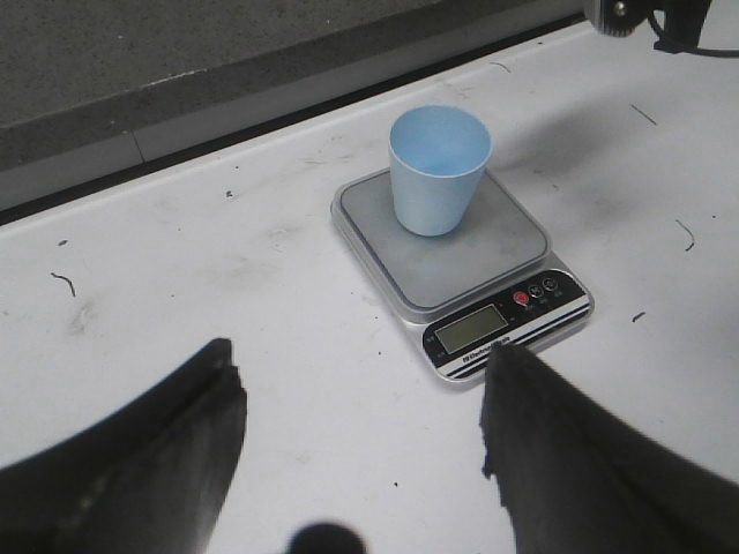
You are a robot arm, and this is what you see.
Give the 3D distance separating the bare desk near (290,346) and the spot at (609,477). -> Approx. 38.0 centimetres.
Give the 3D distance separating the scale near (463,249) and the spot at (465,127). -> Approx. 9.6 centimetres.
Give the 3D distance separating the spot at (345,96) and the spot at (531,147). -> Approx. 20.7 centimetres.
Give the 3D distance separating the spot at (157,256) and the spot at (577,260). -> Approx. 36.4 centimetres.
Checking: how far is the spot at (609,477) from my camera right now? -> Approx. 7.4 centimetres.
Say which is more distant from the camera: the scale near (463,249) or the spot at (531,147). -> The spot at (531,147).
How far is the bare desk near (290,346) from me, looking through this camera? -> Approx. 43.9 centimetres.
